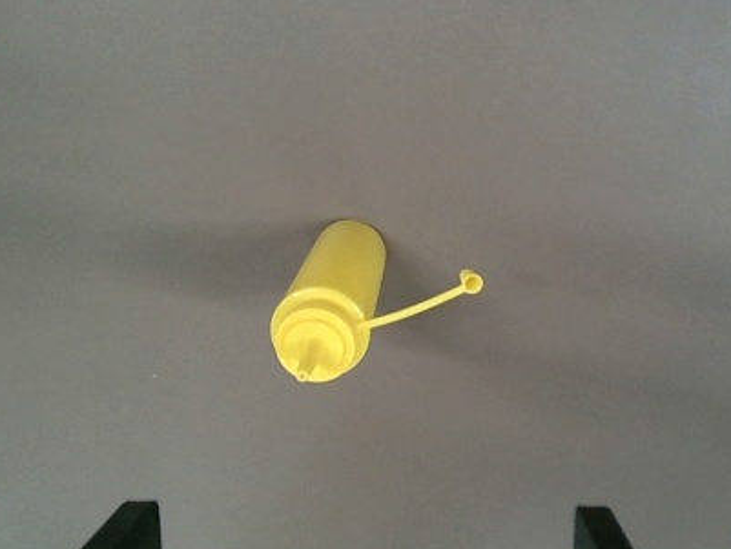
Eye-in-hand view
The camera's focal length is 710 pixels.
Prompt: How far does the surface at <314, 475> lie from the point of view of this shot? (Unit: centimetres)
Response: 53.2 cm

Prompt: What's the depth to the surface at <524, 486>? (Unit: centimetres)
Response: 51.9 cm

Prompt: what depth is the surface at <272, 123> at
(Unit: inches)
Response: 17.6 in

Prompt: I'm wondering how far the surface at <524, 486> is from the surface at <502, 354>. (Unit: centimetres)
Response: 11.0 cm

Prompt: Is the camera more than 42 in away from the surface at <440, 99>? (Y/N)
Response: N

